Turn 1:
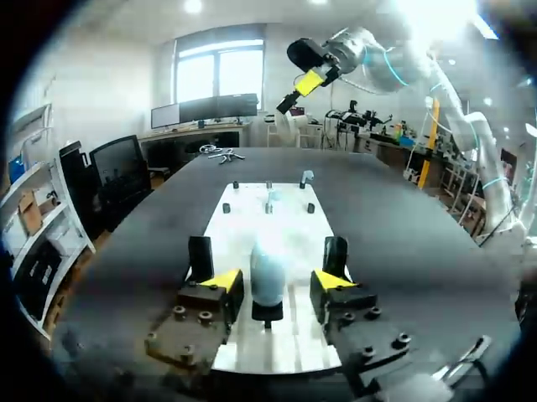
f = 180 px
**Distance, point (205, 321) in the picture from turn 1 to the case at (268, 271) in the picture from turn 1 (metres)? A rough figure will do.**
0.05 meters

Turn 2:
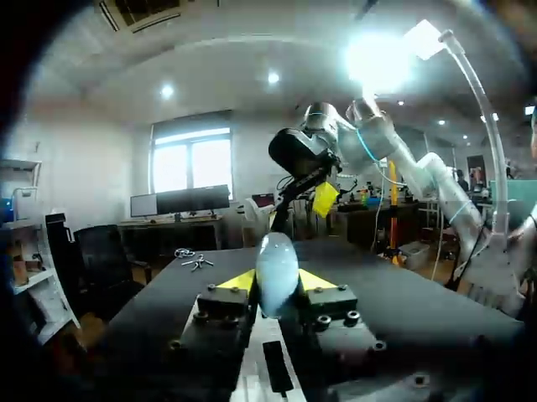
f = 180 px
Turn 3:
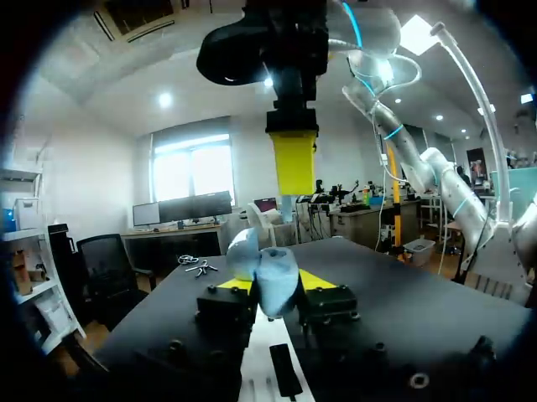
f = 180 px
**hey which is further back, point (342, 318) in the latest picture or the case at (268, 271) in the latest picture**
the case at (268, 271) in the latest picture

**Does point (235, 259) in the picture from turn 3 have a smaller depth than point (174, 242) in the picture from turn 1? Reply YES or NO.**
YES

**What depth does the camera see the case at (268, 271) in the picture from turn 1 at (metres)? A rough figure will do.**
0.10 meters

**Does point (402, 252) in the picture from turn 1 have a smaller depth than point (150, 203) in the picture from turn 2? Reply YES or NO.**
YES

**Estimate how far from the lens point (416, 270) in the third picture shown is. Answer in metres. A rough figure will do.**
0.29 meters

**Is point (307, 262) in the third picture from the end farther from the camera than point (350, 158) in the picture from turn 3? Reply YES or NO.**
NO

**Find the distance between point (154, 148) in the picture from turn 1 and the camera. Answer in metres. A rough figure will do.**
2.22 meters

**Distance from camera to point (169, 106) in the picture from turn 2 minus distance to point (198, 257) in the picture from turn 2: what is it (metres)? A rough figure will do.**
1.48 meters

